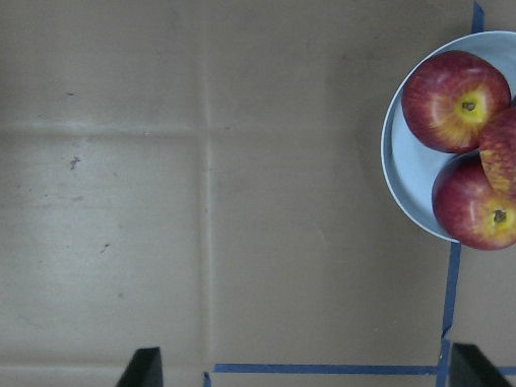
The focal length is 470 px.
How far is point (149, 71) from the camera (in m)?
0.41
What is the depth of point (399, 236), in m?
0.44
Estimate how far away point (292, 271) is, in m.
0.45
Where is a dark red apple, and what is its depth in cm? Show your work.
Location: (454, 90)
Edge pixels: (420, 140), (484, 60)
Size in pixels = √((484 − 420)² + (140 − 60)²) = 102 px
Actual size ≈ 7.2 cm
Distance from the camera = focal length × actual size / size in pixels = 470 × 7.2 / 102 = 33.2 cm
